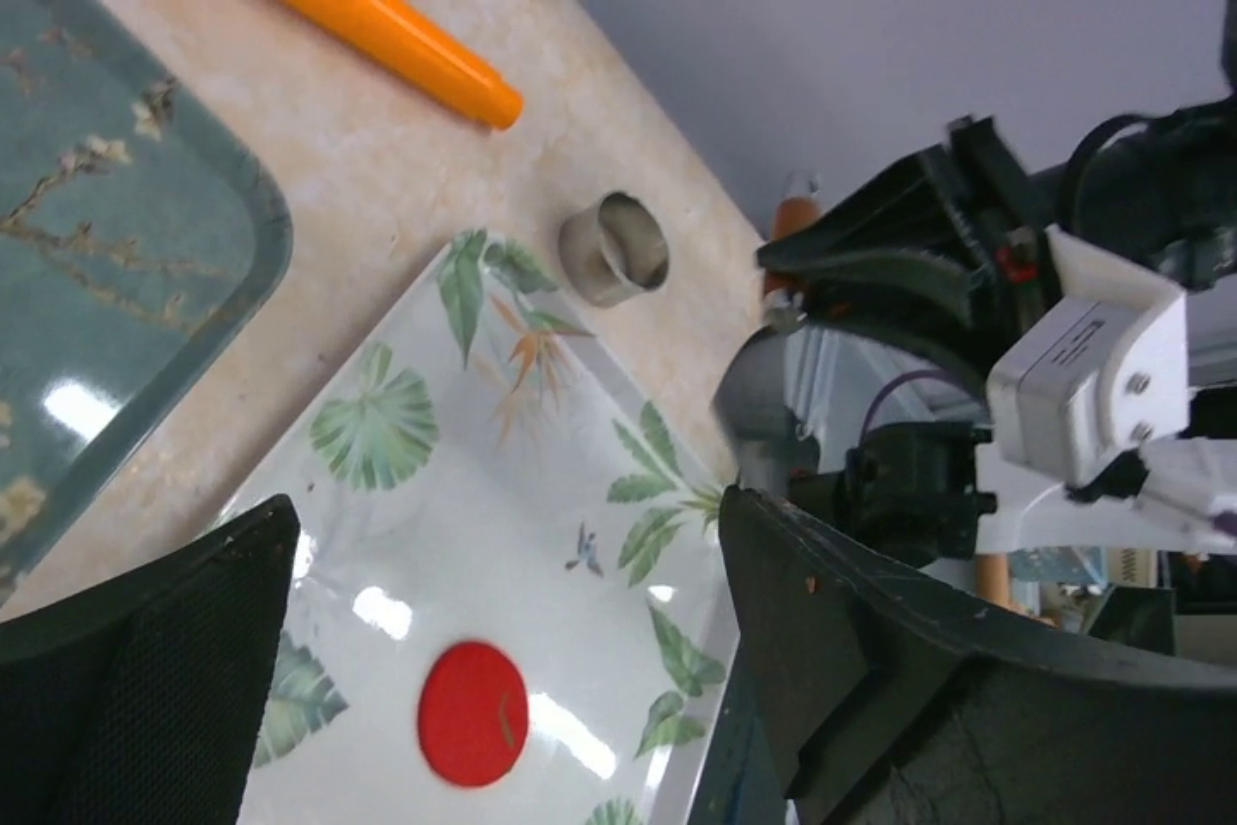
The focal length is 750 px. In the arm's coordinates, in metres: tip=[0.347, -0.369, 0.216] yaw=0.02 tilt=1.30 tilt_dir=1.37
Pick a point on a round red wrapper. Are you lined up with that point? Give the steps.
Round red wrapper: pixel (475, 696)
Spot straight below the gripper: (217, 594)
Gap right in the picture ≈ 0.126 m
Gap up in the picture ≈ -0.038 m
Picture right, in the arm's axes = (cos(yaw), sin(yaw)) = (cos(0.02), sin(0.02)) = (1.000, 0.020)
Picture up, in the arm's axes = (-sin(yaw), cos(yaw)) = (-0.020, 1.000)
Move = gap right × picture right + gap up × picture up = 0.126 × (1.000, 0.020) + (-0.038) × (-0.020, 1.000) = (0.127, -0.035) m
Goal = tip + move = (0.347, -0.369) + (0.127, -0.035) = (0.474, -0.404) m
Length of the move = √(0.127² + (-0.035)²) = 0.132 m
Lined up (within 0.02 m)? 0.132 ≥ 0.02, so no
